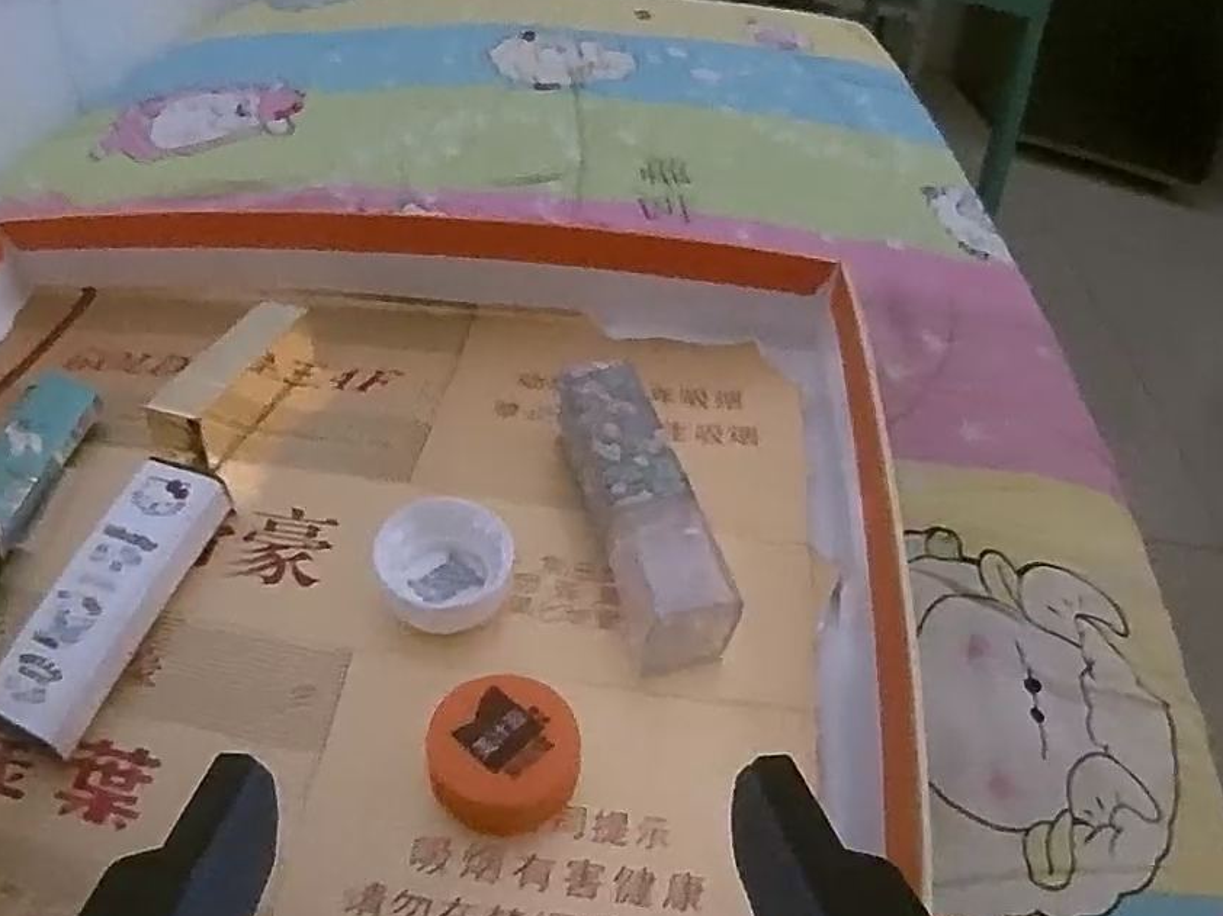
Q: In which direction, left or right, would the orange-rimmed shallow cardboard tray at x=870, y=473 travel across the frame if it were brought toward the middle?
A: left
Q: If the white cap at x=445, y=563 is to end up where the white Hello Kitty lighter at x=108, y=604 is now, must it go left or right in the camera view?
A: left
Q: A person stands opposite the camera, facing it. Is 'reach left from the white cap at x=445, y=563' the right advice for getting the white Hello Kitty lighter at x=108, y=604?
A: no
